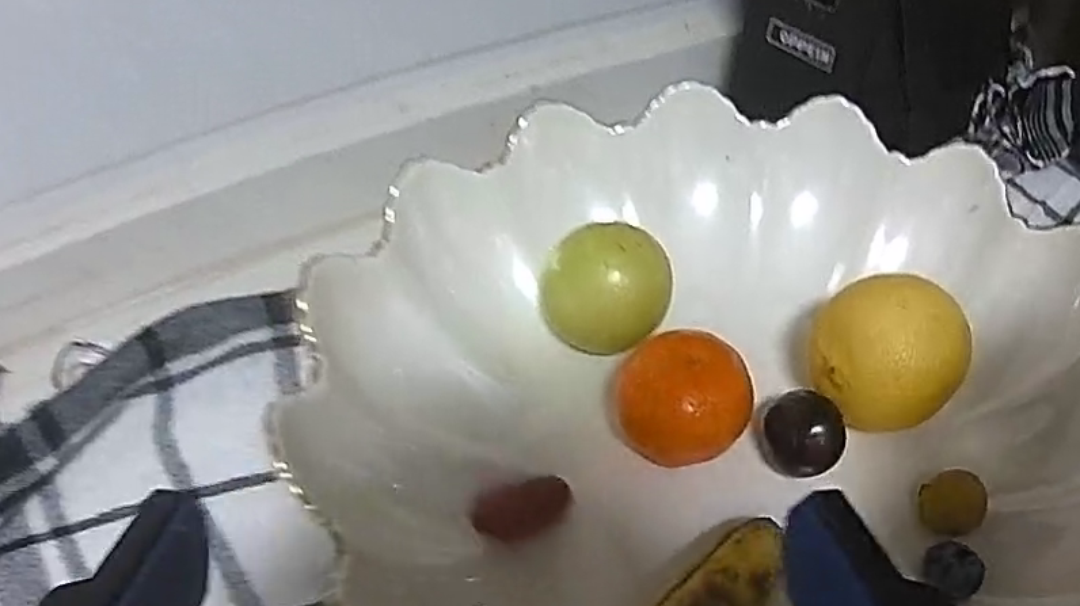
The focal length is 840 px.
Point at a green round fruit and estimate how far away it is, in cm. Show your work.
Position in the image: (605, 288)
Edge pixels: (556, 337), (655, 238)
Size in pixels = √((655 - 556)² + (337 - 238)²) = 140 px
Physical size ≈ 5.0 cm
Distance = focal length × physical size / size in pixels = 840 × 5.0 / 140 = 30.0 cm
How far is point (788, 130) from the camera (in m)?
0.331
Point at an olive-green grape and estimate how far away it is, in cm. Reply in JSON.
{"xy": [951, 502], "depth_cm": 23.1}
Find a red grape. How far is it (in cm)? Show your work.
Position in the image: (520, 509)
Edge pixels: (471, 519), (571, 503)
Size in pixels = √((571 - 471)² + (519 - 503)²) = 101 px
Physical size ≈ 3.1 cm
Distance = focal length × physical size / size in pixels = 840 × 3.1 / 101 = 25.8 cm
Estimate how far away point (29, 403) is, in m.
0.320
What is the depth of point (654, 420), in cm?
25.7
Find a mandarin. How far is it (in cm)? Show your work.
Position in the image: (683, 396)
Edge pixels: (632, 448), (732, 349)
Size in pixels = √((732 - 632)² + (448 - 349)²) = 141 px
Physical size ≈ 4.5 cm
Distance = focal length × physical size / size in pixels = 840 × 4.5 / 141 = 26.8 cm
